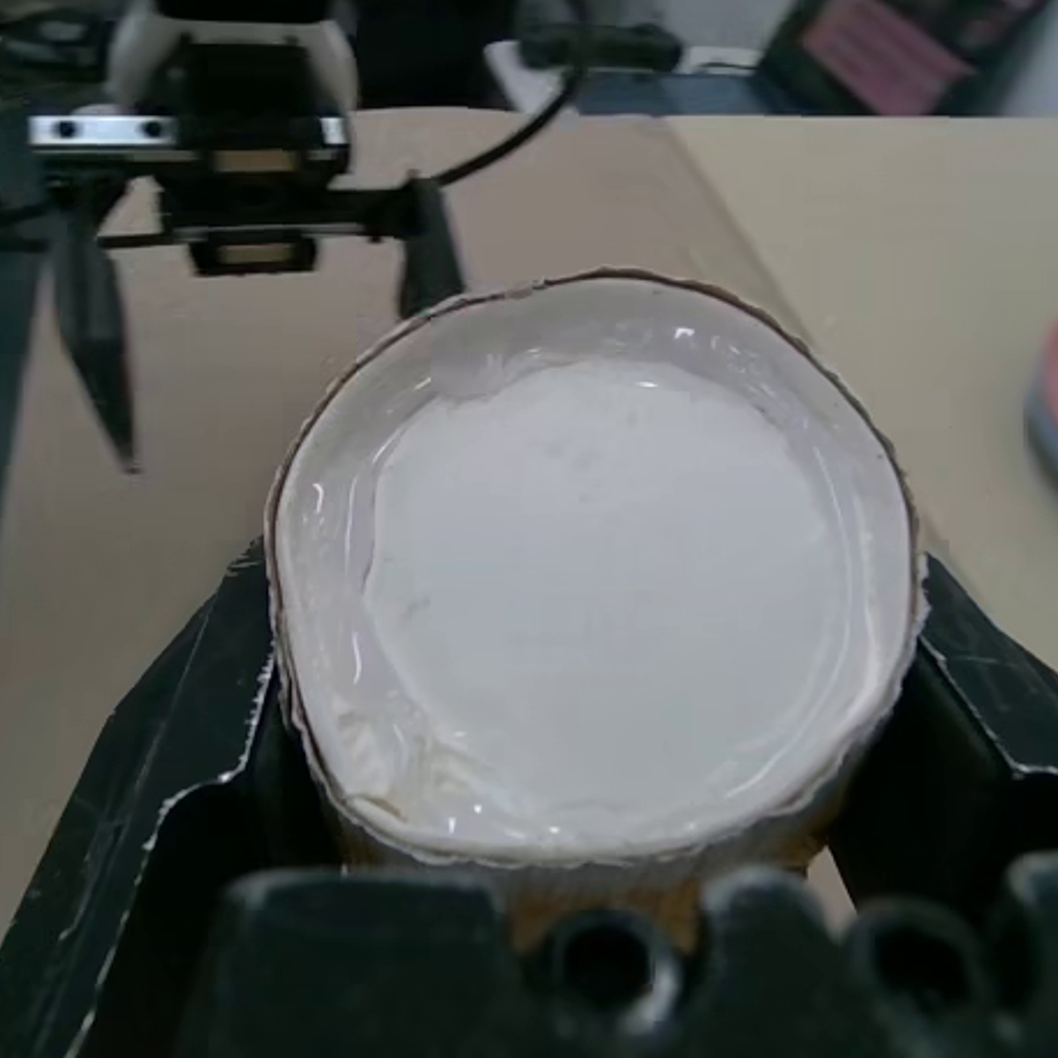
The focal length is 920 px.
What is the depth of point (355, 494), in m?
0.07
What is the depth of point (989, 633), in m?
0.07
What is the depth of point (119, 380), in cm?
20.5
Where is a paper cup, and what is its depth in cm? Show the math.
Pixel: (593, 561)
Opposite edges: (279, 643), (917, 576)
Size in the image = sqrt((917 - 279)^2 + (643 - 576)^2) = 642 px
Physical size ≈ 4.6 cm
Distance = focal length * physical size / size in the image = 920 * 4.6 / 642 = 6.6 cm
